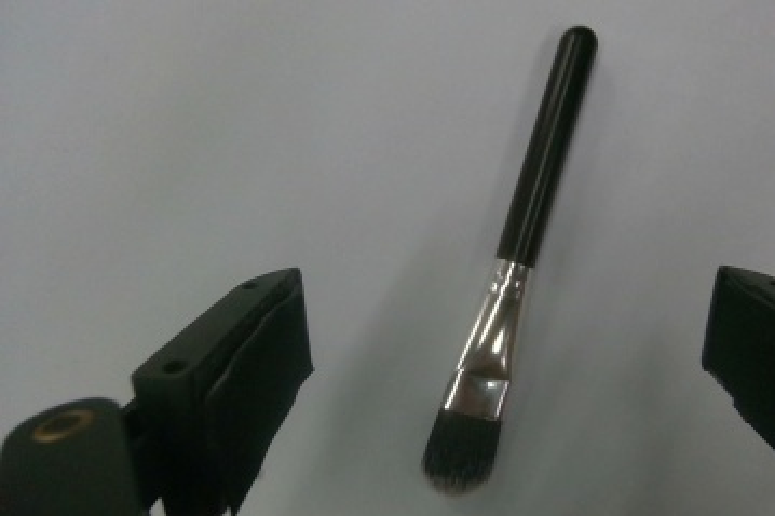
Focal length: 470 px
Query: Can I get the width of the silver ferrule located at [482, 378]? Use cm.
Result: Close to 1.3 centimetres.
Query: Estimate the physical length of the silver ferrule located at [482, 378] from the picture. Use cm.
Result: Around 4.5 centimetres, longest side.
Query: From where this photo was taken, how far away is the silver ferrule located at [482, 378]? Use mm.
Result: Its depth is about 136 millimetres.
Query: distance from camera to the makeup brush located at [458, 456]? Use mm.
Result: Maybe 134 millimetres.
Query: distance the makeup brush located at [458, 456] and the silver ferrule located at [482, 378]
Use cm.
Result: Close to 2.3 centimetres.
